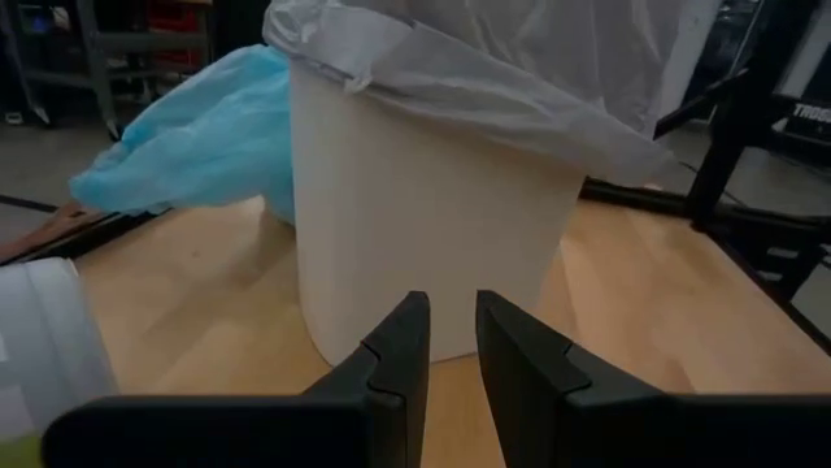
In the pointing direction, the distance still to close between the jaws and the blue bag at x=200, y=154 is 25.5 cm.
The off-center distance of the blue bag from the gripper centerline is 19.3 cm left.
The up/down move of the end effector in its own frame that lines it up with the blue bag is 0.2 cm up.
